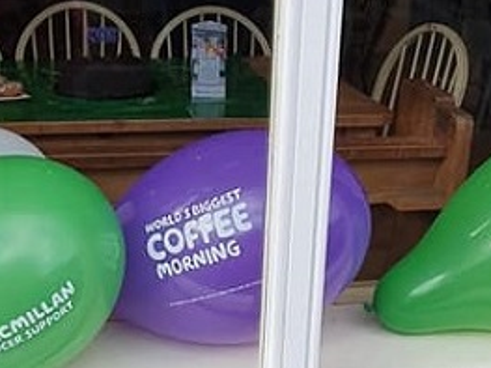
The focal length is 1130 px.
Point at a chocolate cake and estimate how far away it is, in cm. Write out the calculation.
Pixel: (103, 79)
Edge pixels: (55, 81), (152, 79)
Size in pixels = sqrt((152 - 55)^2 + (81 - 79)^2) = 97 px
Physical size ≈ 22.4 cm
Distance = focal length * physical size / size in pixels = 1130 * 22.4 / 97 = 260.9 cm
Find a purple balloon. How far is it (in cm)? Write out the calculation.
Pixel: (219, 240)
Edge pixels: (124, 279), (361, 187)
Size in pixels = sqrt((361 - 124)^2 + (279 - 187)^2) = 254 px
Physical size ≈ 28.9 cm
Distance = focal length * physical size / size in pixels = 1130 * 28.9 / 254 = 128.6 cm
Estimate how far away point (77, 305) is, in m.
1.20
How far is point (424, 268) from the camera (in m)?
1.36
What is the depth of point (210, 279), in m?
1.26
